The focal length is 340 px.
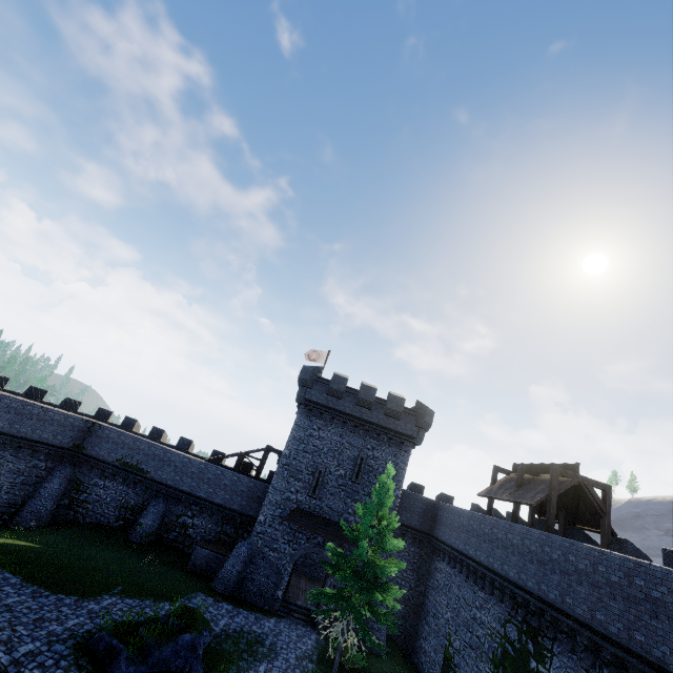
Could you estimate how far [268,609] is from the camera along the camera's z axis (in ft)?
75.1

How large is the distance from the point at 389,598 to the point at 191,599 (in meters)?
11.9

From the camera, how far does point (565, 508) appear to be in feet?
64.4

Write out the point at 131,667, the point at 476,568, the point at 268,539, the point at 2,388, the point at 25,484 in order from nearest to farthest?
the point at 131,667 < the point at 476,568 < the point at 268,539 < the point at 25,484 < the point at 2,388

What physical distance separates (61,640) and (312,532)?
50.2ft

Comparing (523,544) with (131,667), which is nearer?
(131,667)

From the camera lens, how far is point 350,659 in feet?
60.6

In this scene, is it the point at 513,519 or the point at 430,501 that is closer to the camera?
the point at 513,519

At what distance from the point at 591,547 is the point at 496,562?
22.0 ft

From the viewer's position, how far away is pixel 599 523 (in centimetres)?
1755

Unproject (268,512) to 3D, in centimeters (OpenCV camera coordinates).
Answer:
(-510, 1323, 2528)

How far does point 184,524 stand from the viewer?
90.8 ft

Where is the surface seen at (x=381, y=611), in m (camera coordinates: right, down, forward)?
(2.24, 13.76, 16.84)

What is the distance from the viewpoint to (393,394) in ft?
92.4

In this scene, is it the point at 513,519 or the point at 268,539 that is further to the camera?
the point at 268,539

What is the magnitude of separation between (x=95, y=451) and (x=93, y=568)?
1173cm

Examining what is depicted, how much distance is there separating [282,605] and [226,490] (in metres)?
9.31

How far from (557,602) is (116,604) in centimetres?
2044

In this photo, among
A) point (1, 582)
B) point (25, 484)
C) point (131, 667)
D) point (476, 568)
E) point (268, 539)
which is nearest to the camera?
point (131, 667)

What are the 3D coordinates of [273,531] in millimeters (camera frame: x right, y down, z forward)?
(-4622, 14411, 24859)

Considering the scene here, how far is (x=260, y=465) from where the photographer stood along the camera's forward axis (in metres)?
30.1

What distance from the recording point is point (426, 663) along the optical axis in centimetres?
2261

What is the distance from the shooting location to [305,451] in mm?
27000
